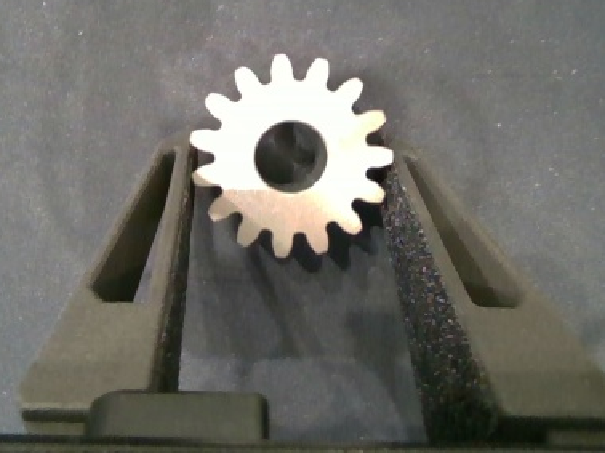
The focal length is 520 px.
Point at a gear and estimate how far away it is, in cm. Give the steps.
Pixel: (285, 210)
Opposite edges: (235, 79), (344, 230)
Size in the image = √((344 − 235)² + (230 − 79)²) = 186 px
Real size ≈ 3.8 cm
Distance = focal length × real size ÷ size in the image = 520 × 3.8 ÷ 186 = 10.6 cm
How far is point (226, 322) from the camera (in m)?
0.14
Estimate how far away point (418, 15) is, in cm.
13.4
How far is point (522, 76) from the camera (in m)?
0.14
